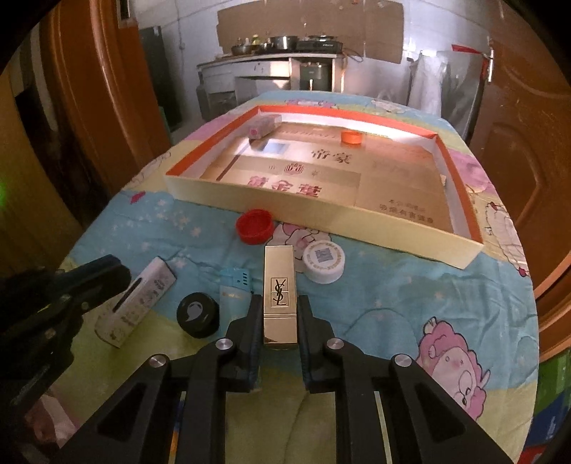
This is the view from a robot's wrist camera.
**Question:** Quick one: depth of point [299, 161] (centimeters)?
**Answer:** 23.5 centimeters

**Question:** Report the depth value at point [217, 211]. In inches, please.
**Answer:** 7.9 inches

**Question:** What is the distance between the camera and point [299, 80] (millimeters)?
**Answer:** 1378 millimeters

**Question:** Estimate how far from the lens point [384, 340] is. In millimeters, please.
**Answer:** 116 millimeters

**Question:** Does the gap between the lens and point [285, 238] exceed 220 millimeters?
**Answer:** Nope

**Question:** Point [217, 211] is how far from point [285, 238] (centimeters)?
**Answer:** 7.4 centimeters

